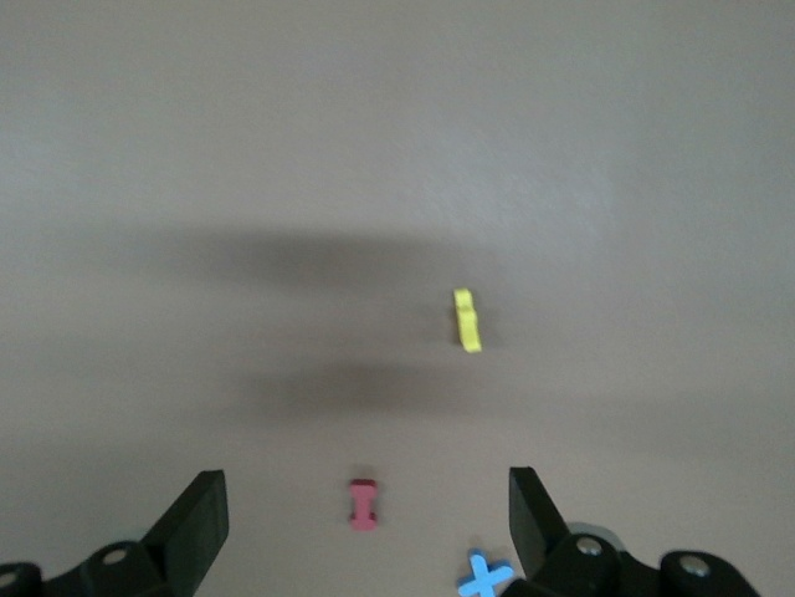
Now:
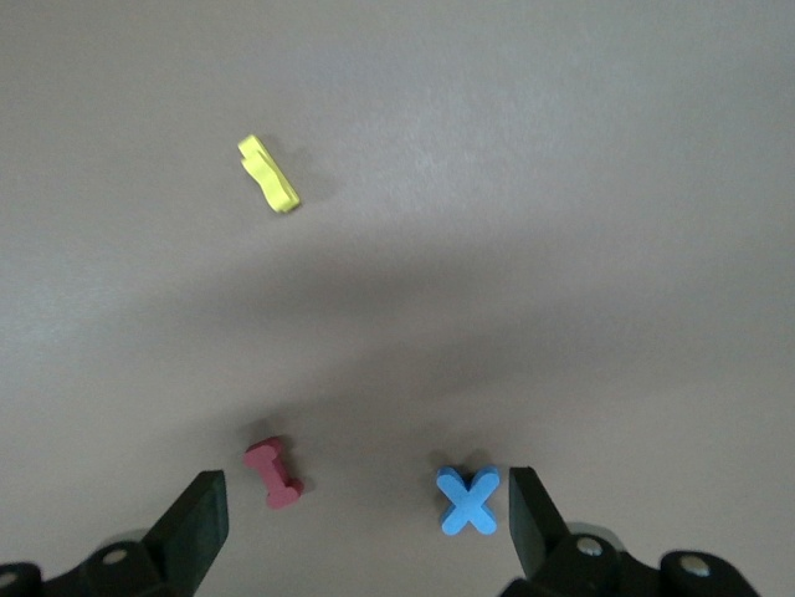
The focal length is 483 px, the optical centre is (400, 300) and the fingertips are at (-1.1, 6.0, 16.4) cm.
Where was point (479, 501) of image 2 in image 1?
[492, 582]
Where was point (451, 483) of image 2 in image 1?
[480, 562]
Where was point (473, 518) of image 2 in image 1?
[483, 591]
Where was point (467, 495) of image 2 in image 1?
[486, 575]
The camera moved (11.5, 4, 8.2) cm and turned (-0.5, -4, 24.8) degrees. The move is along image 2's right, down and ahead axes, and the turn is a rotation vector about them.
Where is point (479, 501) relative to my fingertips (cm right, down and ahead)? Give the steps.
Match in image 1: (492, 582)
Lens distortion: small
With the camera's turn undone = (492, 582) rotated by (0.5, 4, -24.8) degrees = (638, 510)
Parallax in x = 638 − 479 = 159 px
Pixels from centre = 638 − 400 = 238 px
Depth = (focal length × move right − pixels from centre × move ahead) ÷ parallax = (483 × 11.5 − 238 × 8.2) ÷ 159 = (5554.5 − 1951.6) ÷ 159 = 3602.9 ÷ 159 = 22.7 cm
Right of the camera = (x − centre x) × depth ÷ focal length = (479 − 400) × 22.7 ÷ 483 = 3.7 cm
Down from the camera = (y − centre y) × depth ÷ focal length = (501 − 300) × 22.7 ÷ 483 = 9.4 cm
From the fingertips = (right, down, depth) − fingertips = (3.7, 9.4, 22.7) − (-1.1, 6.0, 16.4) = (4.8, 3.4, 6.3) cm
Would the fingertips close on that exact spot? no
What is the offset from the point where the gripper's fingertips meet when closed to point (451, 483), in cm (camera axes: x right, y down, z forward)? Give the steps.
Match in image 1: (480, 562)
Lens distortion: small
With the camera's turn undone = (480, 562) rotated by (0.5, 4, -24.8) degrees = (618, 496)
Parallax in x = 618 − 451 = 167 px
Pixels from centre = 618 − 400 = 218 px
Depth = (focal length × move right − pixels from centre × move ahead) ÷ parallax = (483 × 11.5 − 218 × 8.2) ÷ 167 = (5554.5 − 1787.6) ÷ 167 = 3766.9 ÷ 167 = 22.6 cm
Right of the camera = (x − centre x) × depth ÷ focal length = (451 − 400) × 22.6 ÷ 483 = 2.4 cm
Down from the camera = (y − centre y) × depth ÷ focal length = (483 − 300) × 22.6 ÷ 483 = 8.6 cm
From the fingertips = (right, down, depth) − fingertips = (2.4, 8.6, 22.6) − (-1.1, 6.0, 16.4) = (3.5, 2.6, 6.2) cm
Would the fingertips close on that exact spot? no
